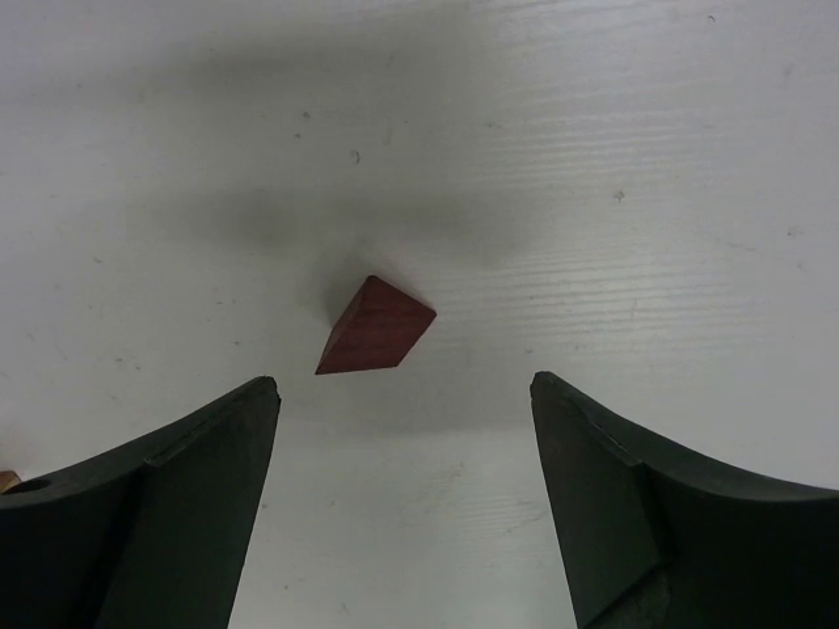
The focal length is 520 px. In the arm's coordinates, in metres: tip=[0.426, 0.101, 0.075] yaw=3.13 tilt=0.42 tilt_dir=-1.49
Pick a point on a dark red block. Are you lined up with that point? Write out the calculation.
Dark red block: at (375, 328)
Spot straight below the gripper: (412, 323)
Error right in the image ~ -0.012 m
Error up in the image ~ 0.001 m
Image right, in the arm's axes = (cos(yaw), sin(yaw)) = (cos(3.13), sin(3.13)) = (-1.000, 0.012)
Image up, in the arm's axes = (-sin(yaw), cos(yaw)) = (-0.012, -1.000)
Move = error right * image right + error up * image up = -0.012 * (-1.000, 0.012) + 0.001 * (-0.012, -1.000) = (0.012, -0.001) m
Goal = tip + move = (0.426, 0.101) + (0.012, -0.001) = (0.438, 0.100) m
Length of the move = sqrt(0.012**2 + (-0.001)**2) = 0.012 m
Lined up (within 0.02 m)? 0.012 < 0.02, so yes
